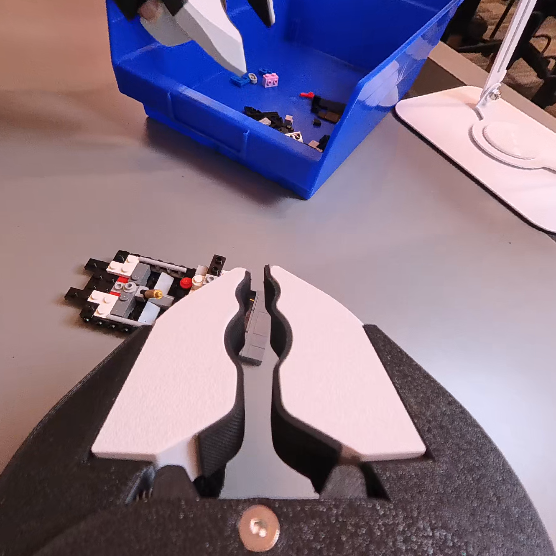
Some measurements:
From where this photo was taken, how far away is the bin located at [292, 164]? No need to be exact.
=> 26 cm
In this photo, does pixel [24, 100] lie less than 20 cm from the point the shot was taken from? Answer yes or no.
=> no
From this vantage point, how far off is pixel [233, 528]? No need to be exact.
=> 5 cm
